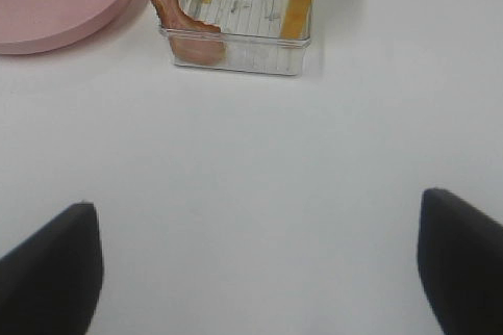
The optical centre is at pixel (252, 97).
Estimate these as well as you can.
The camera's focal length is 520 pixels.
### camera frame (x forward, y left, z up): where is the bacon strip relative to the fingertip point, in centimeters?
34.3, 4.4, 7.1

